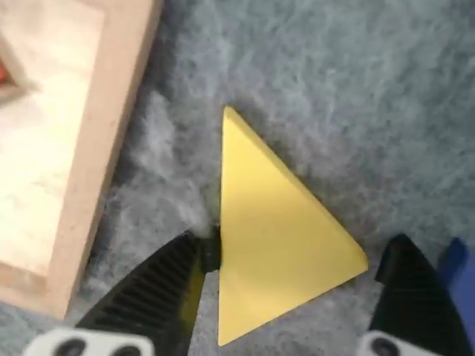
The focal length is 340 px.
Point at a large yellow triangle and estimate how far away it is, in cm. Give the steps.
Pixel: (287, 251)
Edge pixels: (221, 226), (343, 228)
Span in pixels = sqrt((343 - 221)^2 + (228 - 226)^2) = 122 px
True span: about 4.0 cm
Distance from the camera = focal length * true span / span in pixels = 340 * 4.0 / 122 = 11.1 cm
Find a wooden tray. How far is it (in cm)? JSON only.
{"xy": [73, 55], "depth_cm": 8.9}
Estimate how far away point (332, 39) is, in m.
0.086
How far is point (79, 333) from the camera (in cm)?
7.3
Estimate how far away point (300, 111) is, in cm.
9.5
